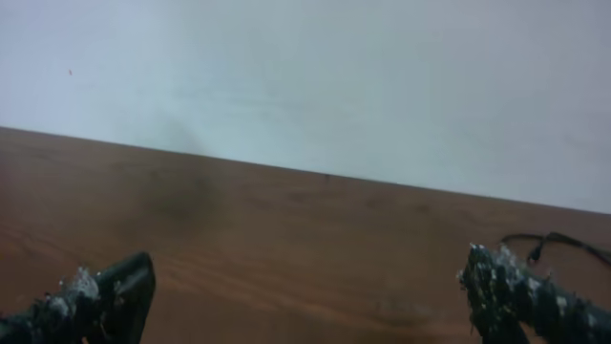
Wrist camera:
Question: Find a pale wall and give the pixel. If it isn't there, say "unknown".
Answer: (305, 76)

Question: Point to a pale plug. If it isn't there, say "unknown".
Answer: unknown

